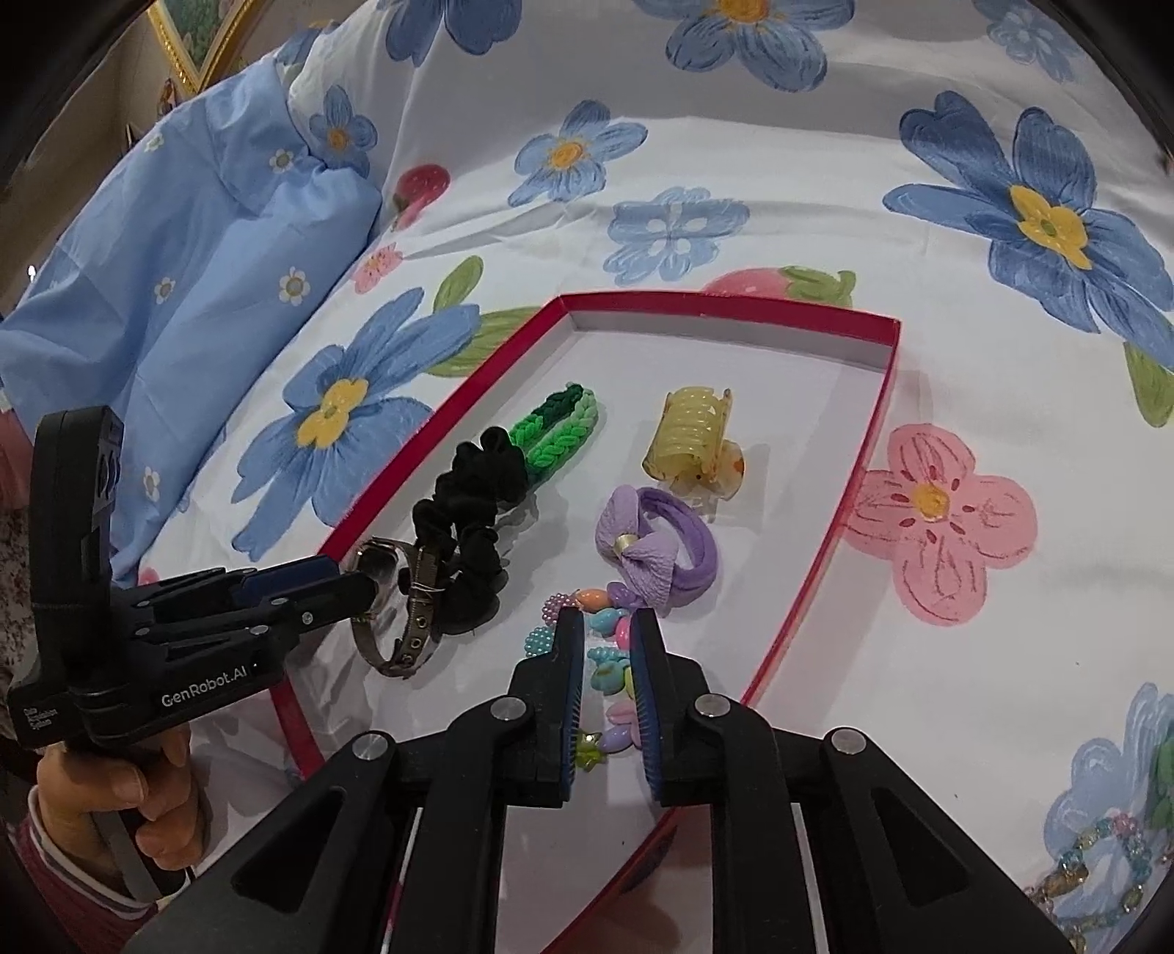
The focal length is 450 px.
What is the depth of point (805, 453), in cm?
16.4
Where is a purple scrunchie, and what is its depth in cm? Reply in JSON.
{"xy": [625, 534], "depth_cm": 15.7}
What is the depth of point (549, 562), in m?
0.183
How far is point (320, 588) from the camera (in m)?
0.155
